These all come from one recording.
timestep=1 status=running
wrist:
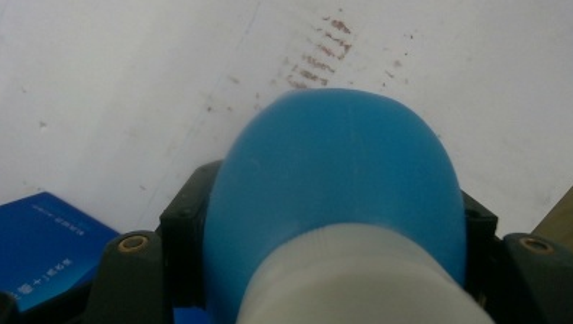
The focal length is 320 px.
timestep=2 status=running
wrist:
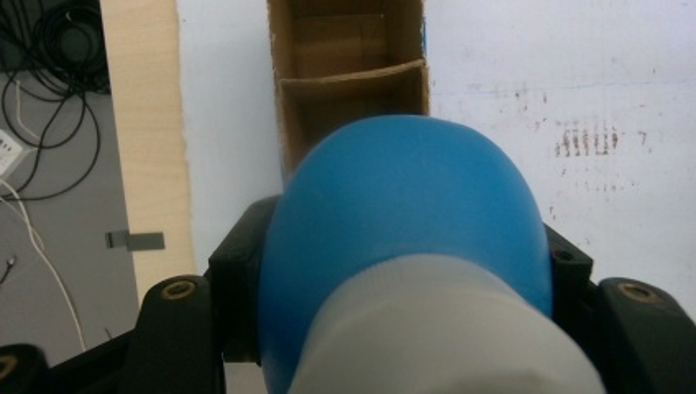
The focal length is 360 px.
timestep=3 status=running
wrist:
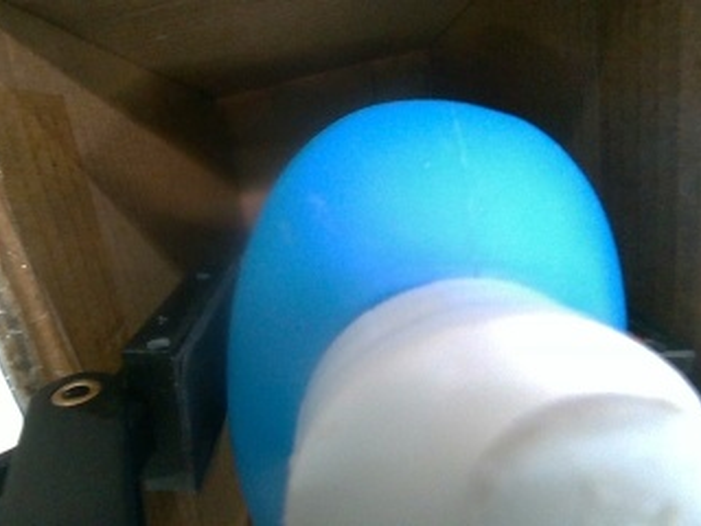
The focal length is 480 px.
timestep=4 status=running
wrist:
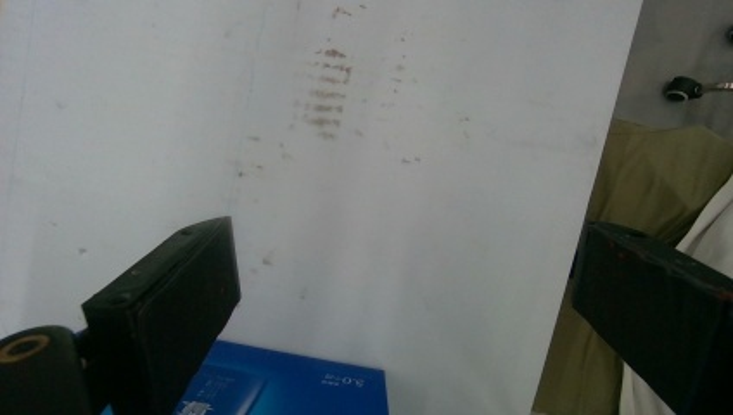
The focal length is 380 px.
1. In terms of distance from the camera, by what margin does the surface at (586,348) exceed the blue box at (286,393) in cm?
17.6 cm, approximately.
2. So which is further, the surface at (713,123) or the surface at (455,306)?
The surface at (713,123) is farther.
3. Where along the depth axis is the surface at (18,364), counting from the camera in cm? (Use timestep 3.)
Its depth is about 6.3 cm.
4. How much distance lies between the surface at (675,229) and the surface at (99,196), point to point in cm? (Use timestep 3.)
It comes to 10.2 cm.
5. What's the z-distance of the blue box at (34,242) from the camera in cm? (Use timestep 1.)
Its depth is about 22.7 cm.
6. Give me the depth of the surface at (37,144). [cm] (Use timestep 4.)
Somewhere near 30.7 cm.
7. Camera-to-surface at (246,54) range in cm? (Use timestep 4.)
Looks like 30.5 cm.
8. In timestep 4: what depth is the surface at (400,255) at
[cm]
Estimated at 32.3 cm.
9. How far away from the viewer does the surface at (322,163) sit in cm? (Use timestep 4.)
Around 31.4 cm.
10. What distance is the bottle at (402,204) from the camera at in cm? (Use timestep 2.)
It's 7.1 cm away.
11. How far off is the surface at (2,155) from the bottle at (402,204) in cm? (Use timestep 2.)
Approximately 147.1 cm.
